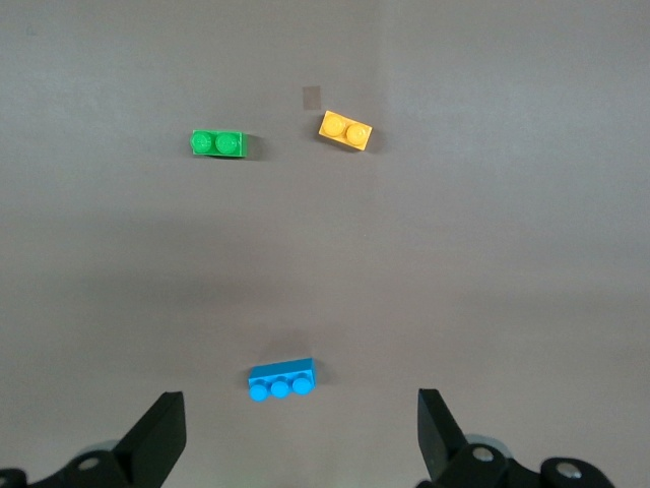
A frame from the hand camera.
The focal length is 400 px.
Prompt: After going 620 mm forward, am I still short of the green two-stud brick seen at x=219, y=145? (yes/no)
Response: no

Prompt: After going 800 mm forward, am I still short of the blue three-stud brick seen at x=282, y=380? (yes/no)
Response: no

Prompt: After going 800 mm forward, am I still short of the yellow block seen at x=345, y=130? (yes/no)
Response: no

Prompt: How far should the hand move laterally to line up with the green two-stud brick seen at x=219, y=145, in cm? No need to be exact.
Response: left: 12 cm

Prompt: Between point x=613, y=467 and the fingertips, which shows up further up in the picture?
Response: the fingertips

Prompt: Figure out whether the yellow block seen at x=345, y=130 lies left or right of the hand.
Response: right

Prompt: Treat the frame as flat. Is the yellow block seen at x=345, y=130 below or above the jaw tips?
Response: above

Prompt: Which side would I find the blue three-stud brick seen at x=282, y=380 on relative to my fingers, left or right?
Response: left

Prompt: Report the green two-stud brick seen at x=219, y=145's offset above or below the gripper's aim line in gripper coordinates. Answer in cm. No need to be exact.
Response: up: 16 cm

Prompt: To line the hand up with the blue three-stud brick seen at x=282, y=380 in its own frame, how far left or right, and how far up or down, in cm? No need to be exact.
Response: left: 6 cm, down: 16 cm

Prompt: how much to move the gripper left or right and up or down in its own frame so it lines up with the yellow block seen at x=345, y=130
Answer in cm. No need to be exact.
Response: right: 3 cm, up: 18 cm

